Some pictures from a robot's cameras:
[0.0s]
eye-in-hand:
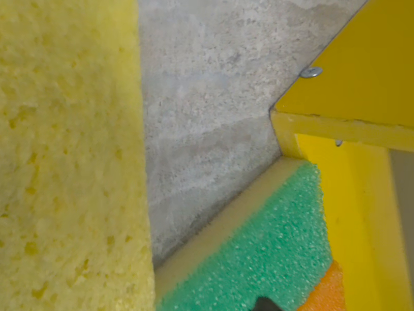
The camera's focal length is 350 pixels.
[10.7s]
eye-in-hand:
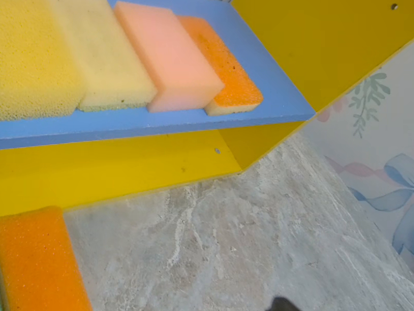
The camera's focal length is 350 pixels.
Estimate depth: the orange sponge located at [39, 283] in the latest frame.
The orange sponge located at [39, 283] in the latest frame sits 281 millimeters from the camera.
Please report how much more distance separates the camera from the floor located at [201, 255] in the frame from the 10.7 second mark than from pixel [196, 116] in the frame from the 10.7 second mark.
The floor located at [201, 255] in the frame from the 10.7 second mark is more remote from the camera than pixel [196, 116] in the frame from the 10.7 second mark by 112 millimeters.
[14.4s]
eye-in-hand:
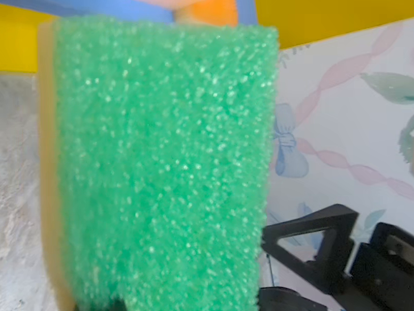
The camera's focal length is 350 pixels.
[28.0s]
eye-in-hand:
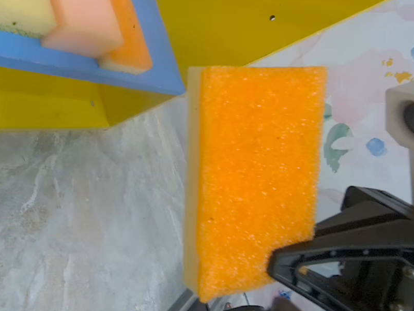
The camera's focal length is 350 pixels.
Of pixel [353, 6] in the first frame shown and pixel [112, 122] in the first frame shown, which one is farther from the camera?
Depth comparison of pixel [112, 122] in the first frame shown and pixel [353, 6] in the first frame shown: the farther is pixel [353, 6] in the first frame shown.
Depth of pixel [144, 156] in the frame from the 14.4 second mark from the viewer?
The z-distance from the camera to pixel [144, 156] in the frame from the 14.4 second mark is 86 millimeters.
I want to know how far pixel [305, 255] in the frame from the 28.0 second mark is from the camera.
The depth of pixel [305, 255] in the frame from the 28.0 second mark is 223 millimeters.
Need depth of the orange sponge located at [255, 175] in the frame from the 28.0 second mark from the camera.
The orange sponge located at [255, 175] in the frame from the 28.0 second mark lies at roughly 200 millimeters from the camera.
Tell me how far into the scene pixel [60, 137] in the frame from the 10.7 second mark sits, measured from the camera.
Relative to the camera, pixel [60, 137] in the frame from the 10.7 second mark sits at a depth of 223 millimeters.
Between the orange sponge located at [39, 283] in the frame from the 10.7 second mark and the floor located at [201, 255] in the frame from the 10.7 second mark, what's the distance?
The Euclidean distance from the orange sponge located at [39, 283] in the frame from the 10.7 second mark to the floor located at [201, 255] in the frame from the 10.7 second mark measures 207 millimeters.
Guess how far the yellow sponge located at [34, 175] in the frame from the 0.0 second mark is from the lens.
The yellow sponge located at [34, 175] in the frame from the 0.0 second mark sits 99 millimeters from the camera.
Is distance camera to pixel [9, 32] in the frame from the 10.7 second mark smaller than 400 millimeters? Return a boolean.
true
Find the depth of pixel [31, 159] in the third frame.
Pixel [31, 159] in the third frame sits 282 millimeters from the camera.
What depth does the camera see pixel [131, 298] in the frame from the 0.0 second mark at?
From the look of it, pixel [131, 298] in the frame from the 0.0 second mark is 139 millimeters from the camera.
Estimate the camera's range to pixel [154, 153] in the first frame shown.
The image puts pixel [154, 153] in the first frame shown at a depth of 154 millimeters.
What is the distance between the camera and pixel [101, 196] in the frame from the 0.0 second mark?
The camera is separated from pixel [101, 196] in the frame from the 0.0 second mark by 120 millimeters.
